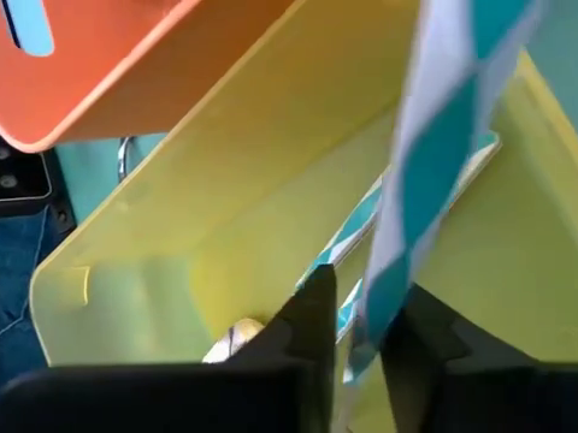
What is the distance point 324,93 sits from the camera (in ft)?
0.374

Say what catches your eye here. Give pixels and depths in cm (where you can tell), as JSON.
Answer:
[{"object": "yellow-green tray", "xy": [131, 241], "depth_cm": 16.0}, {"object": "slim shiny utensil", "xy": [432, 132]}]

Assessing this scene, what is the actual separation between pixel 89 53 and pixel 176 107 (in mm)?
67

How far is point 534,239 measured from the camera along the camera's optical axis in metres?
0.108

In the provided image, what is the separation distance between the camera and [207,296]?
0.633ft

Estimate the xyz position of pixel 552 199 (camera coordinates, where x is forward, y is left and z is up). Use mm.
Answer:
(104, -75, 5)

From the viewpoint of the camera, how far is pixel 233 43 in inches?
3.89

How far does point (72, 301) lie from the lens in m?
0.157

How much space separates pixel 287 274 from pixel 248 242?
0.079 feet

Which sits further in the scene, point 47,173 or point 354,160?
point 47,173

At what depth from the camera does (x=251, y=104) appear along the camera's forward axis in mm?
107

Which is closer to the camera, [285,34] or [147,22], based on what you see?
[285,34]

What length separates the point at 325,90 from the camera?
113 millimetres

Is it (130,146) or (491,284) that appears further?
(130,146)

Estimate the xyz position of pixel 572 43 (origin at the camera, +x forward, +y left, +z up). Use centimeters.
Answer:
(10.1, -7.9, 4.8)

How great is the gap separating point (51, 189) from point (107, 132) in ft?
0.526

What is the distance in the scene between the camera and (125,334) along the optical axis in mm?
166

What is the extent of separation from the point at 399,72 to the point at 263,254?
0.302 feet
